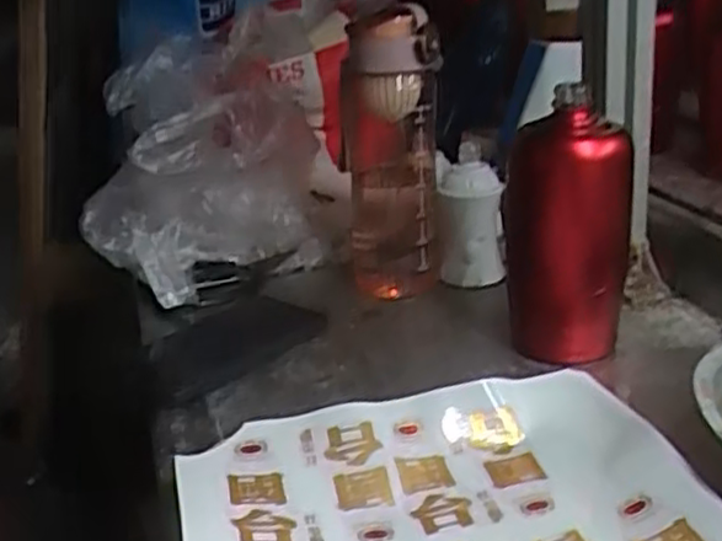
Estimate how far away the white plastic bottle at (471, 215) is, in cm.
75.1
